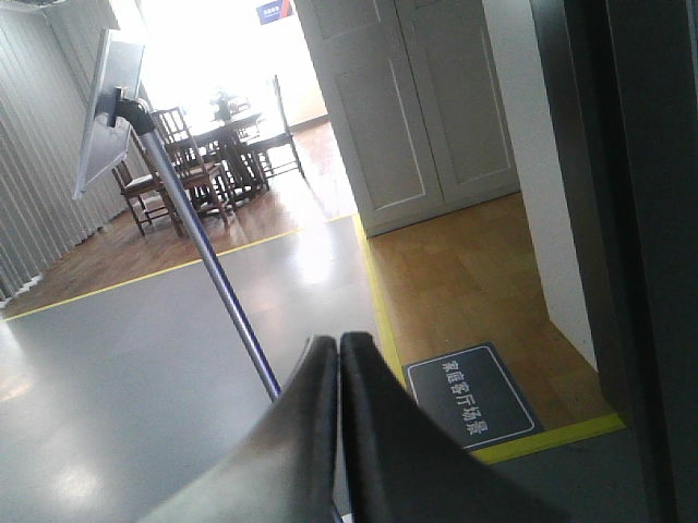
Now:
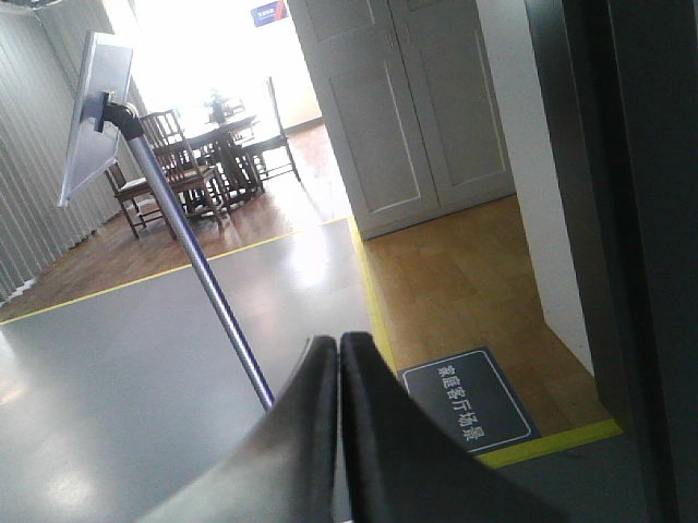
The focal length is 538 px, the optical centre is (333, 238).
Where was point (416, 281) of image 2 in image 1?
[420, 278]
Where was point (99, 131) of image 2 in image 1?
[112, 126]
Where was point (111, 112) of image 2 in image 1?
[124, 108]
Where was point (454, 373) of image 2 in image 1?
[458, 368]
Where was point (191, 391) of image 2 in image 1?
[197, 386]
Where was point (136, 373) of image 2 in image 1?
[143, 367]
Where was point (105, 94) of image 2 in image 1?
[117, 90]
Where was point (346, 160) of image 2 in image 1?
[351, 158]
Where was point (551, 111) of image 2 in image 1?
[555, 108]
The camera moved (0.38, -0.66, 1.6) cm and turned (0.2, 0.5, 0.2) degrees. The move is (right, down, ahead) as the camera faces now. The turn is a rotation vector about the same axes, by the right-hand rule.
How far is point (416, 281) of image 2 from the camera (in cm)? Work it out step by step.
Match in image 1: (420, 278)
Lens distortion: small
Without the rotation = (420, 278) rotated by (-0.2, -0.5, -0.2) degrees = (415, 280)
Parallax in x = 415 - 416 = -1 px, too small to triangulate
Depth ≈ 228.3 cm
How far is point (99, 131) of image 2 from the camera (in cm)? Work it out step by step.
Match in image 1: (112, 126)
Lens distortion: small
Without the rotation = (112, 126) rotated by (-0.2, -0.5, -0.2) degrees = (106, 128)
Parallax in x = 106 - 99 = 7 px, too small to triangulate
Depth ≈ 74.8 cm
